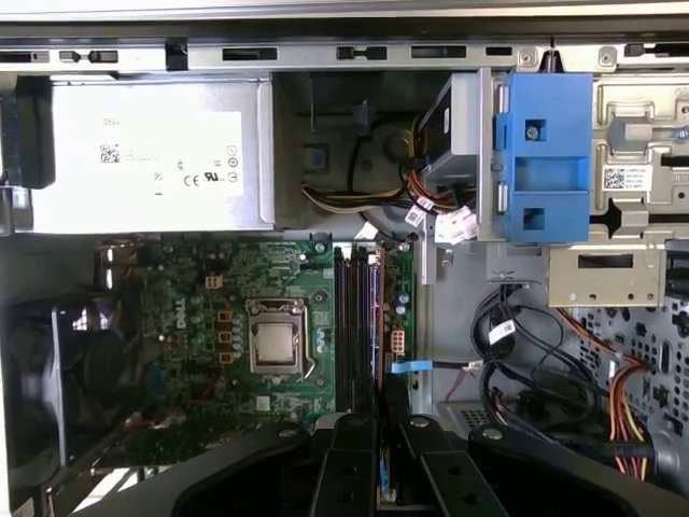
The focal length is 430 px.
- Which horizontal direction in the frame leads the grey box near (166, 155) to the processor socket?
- right
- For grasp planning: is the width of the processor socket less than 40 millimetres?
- no
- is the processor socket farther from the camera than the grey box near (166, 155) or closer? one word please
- farther
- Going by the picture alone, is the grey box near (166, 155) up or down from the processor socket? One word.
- up
